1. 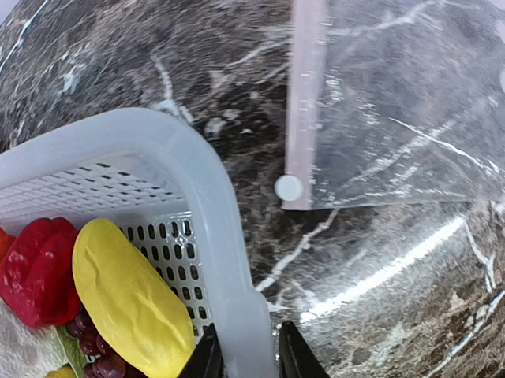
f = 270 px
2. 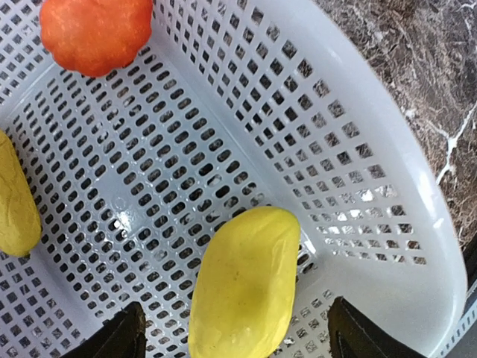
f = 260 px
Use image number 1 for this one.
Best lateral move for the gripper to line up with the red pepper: left.
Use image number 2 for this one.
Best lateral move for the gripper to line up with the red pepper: left.
